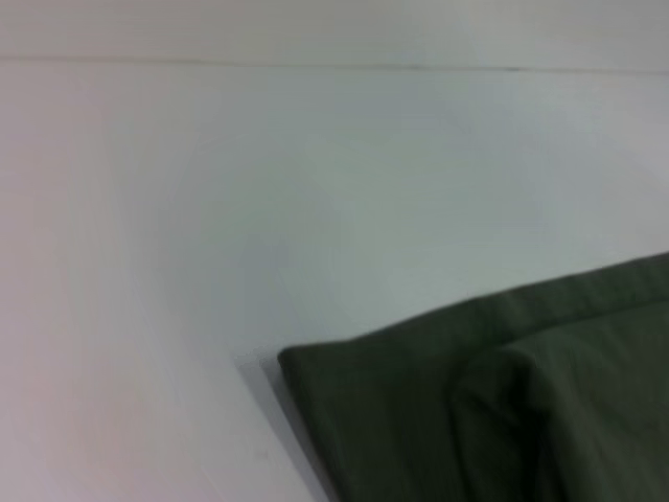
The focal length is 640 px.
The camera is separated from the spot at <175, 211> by 29.0 cm.
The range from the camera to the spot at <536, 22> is 62.7 cm.
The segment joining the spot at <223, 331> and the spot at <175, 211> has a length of 6.6 cm.
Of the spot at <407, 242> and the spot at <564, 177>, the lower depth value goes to the spot at <407, 242>.
